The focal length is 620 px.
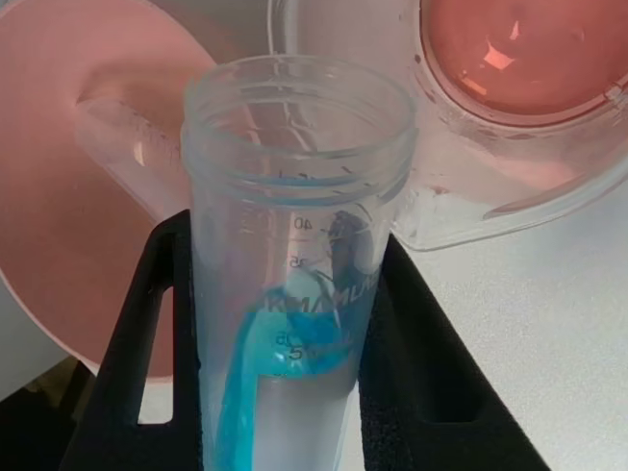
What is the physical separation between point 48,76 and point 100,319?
4.16 inches

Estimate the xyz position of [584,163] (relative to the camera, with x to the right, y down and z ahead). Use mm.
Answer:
(89, -24, 224)

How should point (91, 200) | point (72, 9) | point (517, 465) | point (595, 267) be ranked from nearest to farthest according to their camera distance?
1. point (517, 465)
2. point (72, 9)
3. point (595, 267)
4. point (91, 200)

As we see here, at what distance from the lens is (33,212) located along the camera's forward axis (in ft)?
0.870

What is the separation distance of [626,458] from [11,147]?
27.6cm

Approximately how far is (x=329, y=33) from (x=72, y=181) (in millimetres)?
133

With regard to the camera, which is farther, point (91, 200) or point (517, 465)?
point (91, 200)

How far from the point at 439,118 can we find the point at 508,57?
0.101 ft

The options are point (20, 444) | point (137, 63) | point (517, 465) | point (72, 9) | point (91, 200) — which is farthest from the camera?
point (20, 444)

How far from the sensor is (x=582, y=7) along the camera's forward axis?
208 millimetres

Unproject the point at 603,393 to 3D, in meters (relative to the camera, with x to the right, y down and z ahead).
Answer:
(0.106, 0.059, 0.247)

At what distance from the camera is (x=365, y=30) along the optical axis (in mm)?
238

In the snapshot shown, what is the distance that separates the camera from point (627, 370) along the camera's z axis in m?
0.240

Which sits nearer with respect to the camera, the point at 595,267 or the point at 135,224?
the point at 595,267

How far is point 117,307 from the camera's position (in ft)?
0.873

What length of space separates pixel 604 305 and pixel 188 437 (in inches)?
7.86

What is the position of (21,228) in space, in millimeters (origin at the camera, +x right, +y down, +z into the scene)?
(-130, -3, 261)

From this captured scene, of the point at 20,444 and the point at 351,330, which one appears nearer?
the point at 351,330

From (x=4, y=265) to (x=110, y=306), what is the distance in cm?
4.9

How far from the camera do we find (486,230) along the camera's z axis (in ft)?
0.806

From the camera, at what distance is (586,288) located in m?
0.237

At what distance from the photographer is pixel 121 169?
0.848 ft

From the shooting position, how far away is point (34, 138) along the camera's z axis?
0.853 feet
